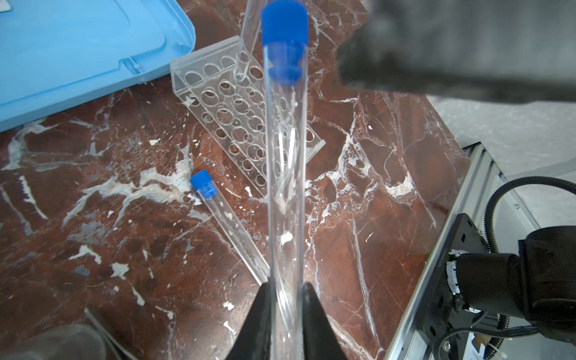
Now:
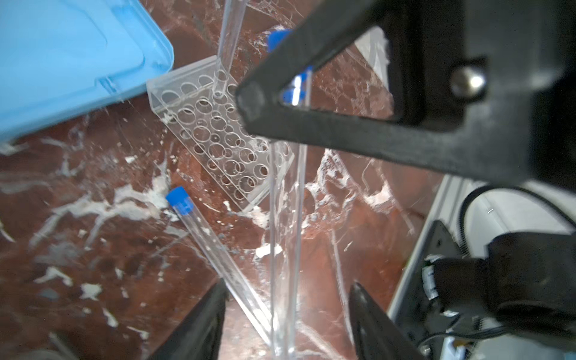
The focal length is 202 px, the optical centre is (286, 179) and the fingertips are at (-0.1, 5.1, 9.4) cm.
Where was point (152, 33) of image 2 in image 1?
[173, 13]
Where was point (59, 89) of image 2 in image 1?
[84, 69]
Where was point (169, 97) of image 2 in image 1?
[192, 78]
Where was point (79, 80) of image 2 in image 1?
[103, 61]
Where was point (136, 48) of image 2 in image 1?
[158, 29]
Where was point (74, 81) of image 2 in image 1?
[99, 62]
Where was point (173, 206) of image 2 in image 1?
[197, 190]
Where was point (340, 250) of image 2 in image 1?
[361, 241]
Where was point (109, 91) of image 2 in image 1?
[133, 73]
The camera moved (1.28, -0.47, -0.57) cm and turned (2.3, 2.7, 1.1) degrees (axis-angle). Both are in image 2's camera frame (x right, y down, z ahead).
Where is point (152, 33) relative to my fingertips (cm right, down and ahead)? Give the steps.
Match in image 1: (173, 13)
Lens distortion: small
With the camera's turn undone = (173, 13) rotated by (-2.3, -2.7, -1.1) degrees = (161, 24)
Parallax in x = 161 − 152 = 9 px, too small to triangulate
Depth ≈ 21.3 cm
Right of the camera ≈ -14.2 cm
Down from the camera ≈ -14.4 cm
Offset = (right, down, depth) − fingertips = (-14.2, -14.4, 21.3) − (-0.1, 5.1, 9.4) = (-14.1, -19.5, 11.9) cm
Would closing now pinch that exact spot? no
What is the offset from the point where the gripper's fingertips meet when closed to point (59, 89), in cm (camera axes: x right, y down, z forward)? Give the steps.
Match in image 1: (84, 69)
Lens distortion: small, but non-square pixels can throw off triangulation
Depth ≈ 16.2 cm
Right of the camera ≈ -18.3 cm
Down from the camera ≈ -6.8 cm
Offset = (right, down, depth) − fingertips = (-18.3, -6.8, 16.2) − (-0.1, 5.1, 9.4) = (-18.2, -11.9, 6.8) cm
Would closing now pinch that exact spot? no
